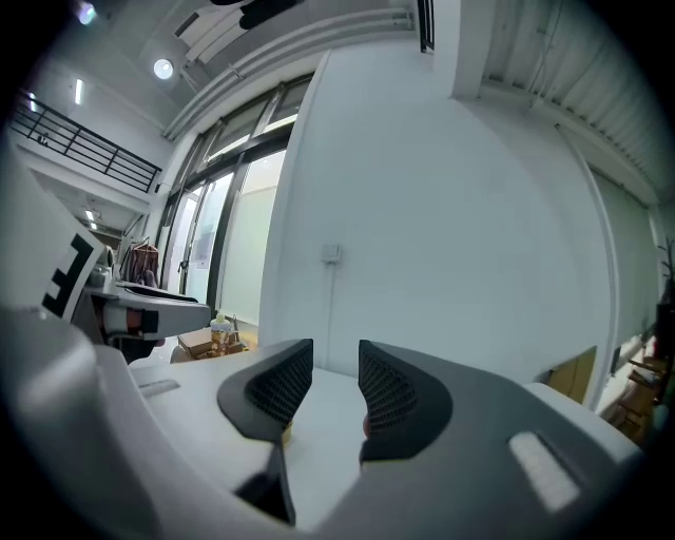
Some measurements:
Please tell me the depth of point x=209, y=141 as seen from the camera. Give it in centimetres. 240 cm.
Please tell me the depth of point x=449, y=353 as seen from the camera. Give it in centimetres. 50 cm.
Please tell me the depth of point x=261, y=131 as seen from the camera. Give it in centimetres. 171 cm.
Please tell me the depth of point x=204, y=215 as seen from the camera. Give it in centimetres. 174 cm.
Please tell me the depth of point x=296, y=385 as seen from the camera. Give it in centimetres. 8 cm.
